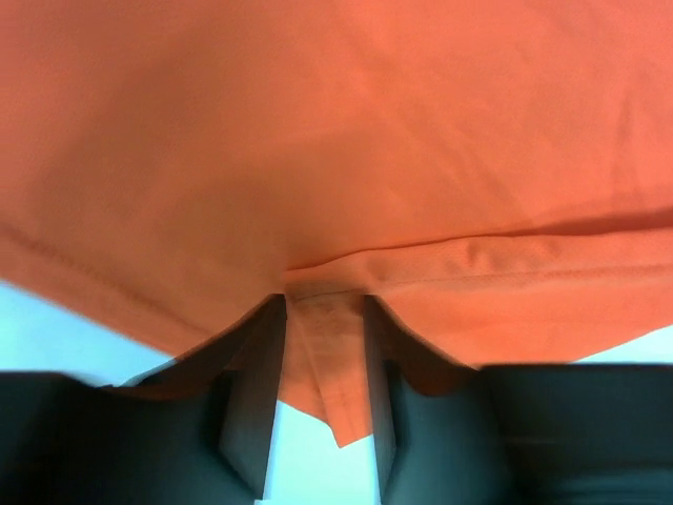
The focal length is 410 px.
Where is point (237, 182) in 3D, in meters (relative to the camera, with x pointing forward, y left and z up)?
(0.129, 0.032, 0.024)

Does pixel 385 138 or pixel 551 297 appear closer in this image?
pixel 385 138

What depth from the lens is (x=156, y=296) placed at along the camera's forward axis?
0.509 ft

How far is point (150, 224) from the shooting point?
136 mm

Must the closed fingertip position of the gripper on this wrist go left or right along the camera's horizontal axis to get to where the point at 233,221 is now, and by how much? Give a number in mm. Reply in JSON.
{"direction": "left", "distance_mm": 29}

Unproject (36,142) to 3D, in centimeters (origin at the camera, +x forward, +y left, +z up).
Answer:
(11.7, 8.8, 3.3)

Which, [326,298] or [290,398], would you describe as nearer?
[326,298]

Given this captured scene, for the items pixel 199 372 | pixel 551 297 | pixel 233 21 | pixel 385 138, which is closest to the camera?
pixel 199 372

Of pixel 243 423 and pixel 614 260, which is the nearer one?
pixel 243 423

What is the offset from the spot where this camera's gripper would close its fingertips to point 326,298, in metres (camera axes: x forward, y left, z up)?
(0.010, -0.001, 0.001)

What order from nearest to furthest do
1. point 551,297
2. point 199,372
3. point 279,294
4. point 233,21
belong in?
point 199,372 → point 233,21 → point 279,294 → point 551,297

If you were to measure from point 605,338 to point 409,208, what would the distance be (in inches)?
4.95

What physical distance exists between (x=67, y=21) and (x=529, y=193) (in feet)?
0.462

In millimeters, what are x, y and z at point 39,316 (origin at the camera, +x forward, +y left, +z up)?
(157, 116, -22)

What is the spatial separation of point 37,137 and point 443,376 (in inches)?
4.99

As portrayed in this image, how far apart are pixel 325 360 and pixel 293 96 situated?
0.113 m

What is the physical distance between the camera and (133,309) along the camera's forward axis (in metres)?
0.159

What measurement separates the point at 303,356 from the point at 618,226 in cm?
13.3

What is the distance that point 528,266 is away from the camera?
15.7 cm

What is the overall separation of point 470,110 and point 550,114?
0.025 metres

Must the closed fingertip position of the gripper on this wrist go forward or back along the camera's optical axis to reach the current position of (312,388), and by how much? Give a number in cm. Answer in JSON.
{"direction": "forward", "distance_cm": 4.5}

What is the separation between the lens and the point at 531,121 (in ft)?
0.401

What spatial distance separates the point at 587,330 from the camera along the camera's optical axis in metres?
0.189

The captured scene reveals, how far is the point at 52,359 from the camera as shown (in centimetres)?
17.3

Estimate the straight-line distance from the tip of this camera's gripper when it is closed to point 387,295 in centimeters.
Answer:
2.8

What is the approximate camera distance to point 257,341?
0.100m

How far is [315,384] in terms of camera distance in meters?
0.193
